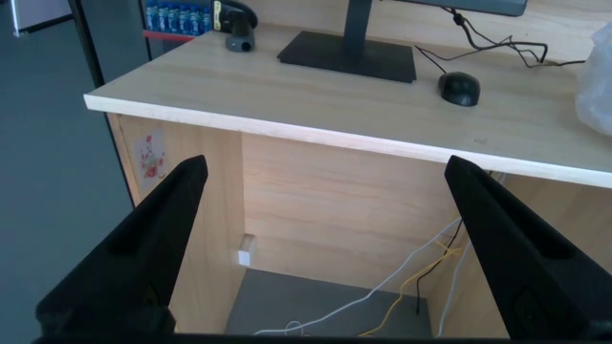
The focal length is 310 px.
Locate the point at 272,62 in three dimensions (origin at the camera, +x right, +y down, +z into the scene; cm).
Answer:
(-4.9, -18.7, 49.2)

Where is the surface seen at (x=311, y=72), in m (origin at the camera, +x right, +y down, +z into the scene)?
(0.013, -0.165, 0.472)

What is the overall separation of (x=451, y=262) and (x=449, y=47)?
661 millimetres

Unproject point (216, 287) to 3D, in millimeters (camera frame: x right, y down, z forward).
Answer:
(-245, 303, 884)

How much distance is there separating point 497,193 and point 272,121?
0.245m

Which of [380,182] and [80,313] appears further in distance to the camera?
[380,182]

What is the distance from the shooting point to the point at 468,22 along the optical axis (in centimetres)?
66.0

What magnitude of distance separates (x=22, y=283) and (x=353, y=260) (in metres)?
1.315

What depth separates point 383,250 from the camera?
1.079m

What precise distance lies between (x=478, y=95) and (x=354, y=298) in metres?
0.915

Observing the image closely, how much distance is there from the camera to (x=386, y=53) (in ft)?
1.860

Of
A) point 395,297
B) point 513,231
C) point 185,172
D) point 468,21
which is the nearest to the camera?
point 513,231

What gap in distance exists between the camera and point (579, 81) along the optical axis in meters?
0.429

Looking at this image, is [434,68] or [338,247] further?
[338,247]

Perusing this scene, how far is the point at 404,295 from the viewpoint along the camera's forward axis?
1158 mm

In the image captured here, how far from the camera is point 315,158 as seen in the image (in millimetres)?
887

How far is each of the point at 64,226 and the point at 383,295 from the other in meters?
1.414

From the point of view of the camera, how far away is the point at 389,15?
0.685 m

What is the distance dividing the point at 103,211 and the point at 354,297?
1.180m

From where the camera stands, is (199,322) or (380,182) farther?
(380,182)

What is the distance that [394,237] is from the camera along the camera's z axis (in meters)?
1.035

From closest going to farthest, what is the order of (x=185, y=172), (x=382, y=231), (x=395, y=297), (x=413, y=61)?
(x=185, y=172)
(x=413, y=61)
(x=382, y=231)
(x=395, y=297)

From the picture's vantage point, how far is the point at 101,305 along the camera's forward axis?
0.067 meters
